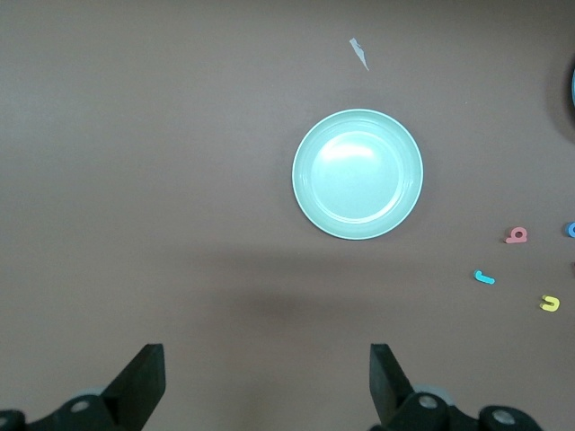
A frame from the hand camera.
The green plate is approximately 19.7 centimetres in width.
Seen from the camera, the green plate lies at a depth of 54.3 centimetres.
